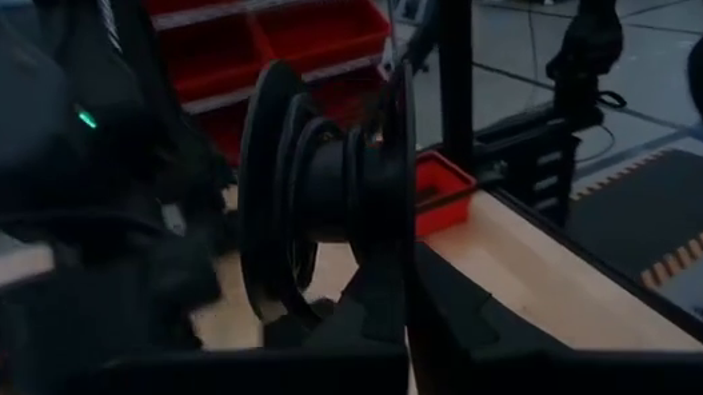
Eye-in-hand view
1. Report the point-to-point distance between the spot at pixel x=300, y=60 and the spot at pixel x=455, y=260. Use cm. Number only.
148.9
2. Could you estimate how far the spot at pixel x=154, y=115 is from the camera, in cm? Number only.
26.3
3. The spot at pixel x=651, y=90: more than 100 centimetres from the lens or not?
yes
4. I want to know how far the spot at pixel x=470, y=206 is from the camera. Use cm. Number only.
56.2
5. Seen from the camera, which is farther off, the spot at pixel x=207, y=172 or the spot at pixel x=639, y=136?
spot at pixel x=639, y=136
